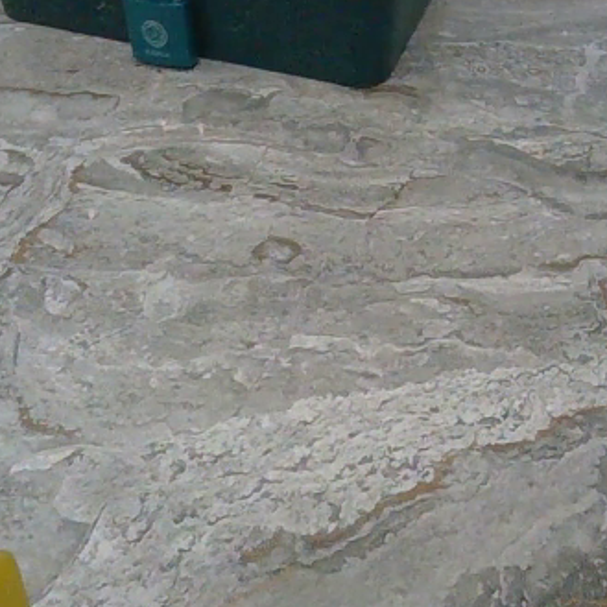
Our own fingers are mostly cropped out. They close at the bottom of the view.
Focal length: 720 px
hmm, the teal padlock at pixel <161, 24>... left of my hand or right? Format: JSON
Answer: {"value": "left"}
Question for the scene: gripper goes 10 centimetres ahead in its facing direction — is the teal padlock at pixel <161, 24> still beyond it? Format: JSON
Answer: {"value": true}
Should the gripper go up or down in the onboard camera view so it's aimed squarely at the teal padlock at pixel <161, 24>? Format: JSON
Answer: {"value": "up"}
